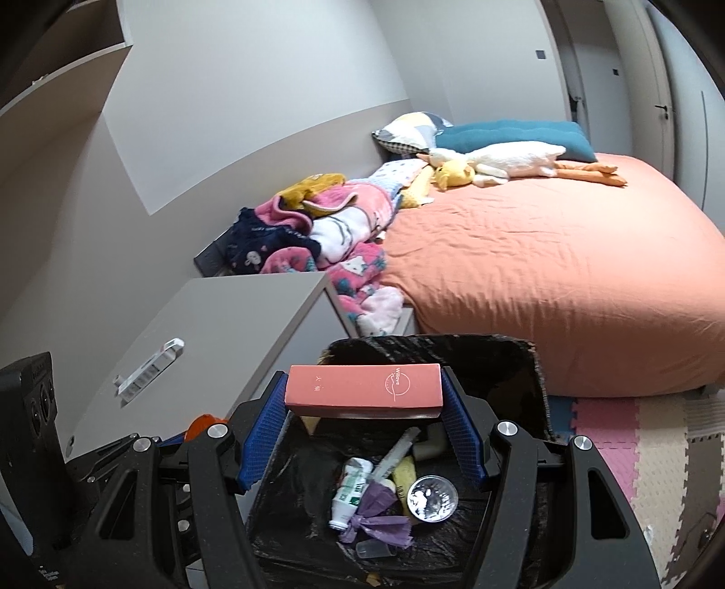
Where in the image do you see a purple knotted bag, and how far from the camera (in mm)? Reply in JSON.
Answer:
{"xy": [388, 531], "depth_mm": 322}

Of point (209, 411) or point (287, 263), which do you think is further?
point (287, 263)

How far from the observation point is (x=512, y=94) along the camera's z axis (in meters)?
1.706

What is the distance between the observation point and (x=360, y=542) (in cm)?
33.2

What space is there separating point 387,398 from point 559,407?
961 millimetres

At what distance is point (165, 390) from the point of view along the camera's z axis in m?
0.339

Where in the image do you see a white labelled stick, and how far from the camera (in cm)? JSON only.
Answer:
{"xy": [150, 371], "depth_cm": 36.3}

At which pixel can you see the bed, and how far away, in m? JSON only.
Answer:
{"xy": [566, 271], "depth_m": 0.629}

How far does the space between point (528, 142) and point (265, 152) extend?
1.292 meters

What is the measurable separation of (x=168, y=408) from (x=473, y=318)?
719 millimetres

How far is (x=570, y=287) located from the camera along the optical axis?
0.592m

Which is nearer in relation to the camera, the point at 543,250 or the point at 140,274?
the point at 140,274

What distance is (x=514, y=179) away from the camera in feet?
3.696

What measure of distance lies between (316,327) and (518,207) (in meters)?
0.953

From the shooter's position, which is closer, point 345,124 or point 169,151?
point 169,151

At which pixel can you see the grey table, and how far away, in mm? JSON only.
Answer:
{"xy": [236, 326], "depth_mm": 400}

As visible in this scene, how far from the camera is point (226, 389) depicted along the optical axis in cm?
30.2

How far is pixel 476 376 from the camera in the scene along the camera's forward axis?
1.204 feet

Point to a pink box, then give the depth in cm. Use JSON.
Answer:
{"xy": [363, 387], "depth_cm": 10.7}

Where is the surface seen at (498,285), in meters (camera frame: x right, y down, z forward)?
(0.368, -0.055, 0.697)

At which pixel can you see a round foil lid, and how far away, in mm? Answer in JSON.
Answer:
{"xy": [432, 494], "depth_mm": 356}

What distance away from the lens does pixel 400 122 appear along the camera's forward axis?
1606 millimetres

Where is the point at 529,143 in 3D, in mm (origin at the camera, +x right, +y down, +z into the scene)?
(872, -850, 1090)
